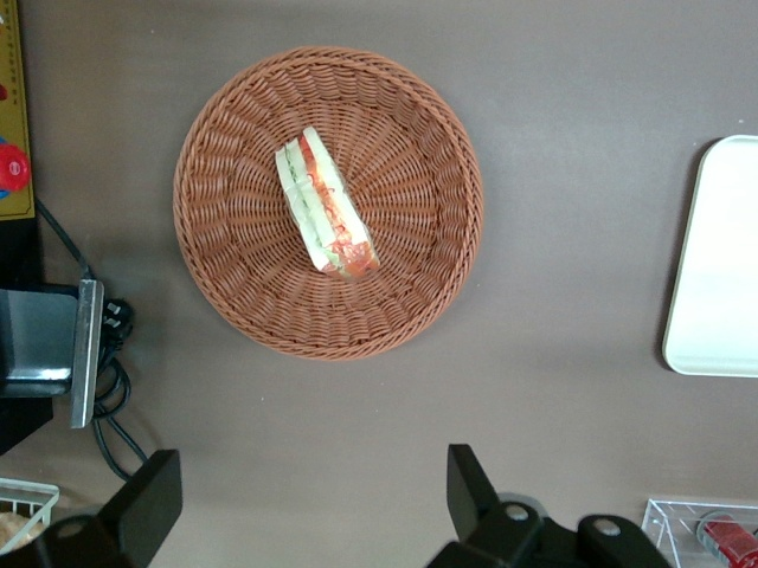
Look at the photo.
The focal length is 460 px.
1. How much is the width of the basket near (409, 284) (mm)?
291 mm
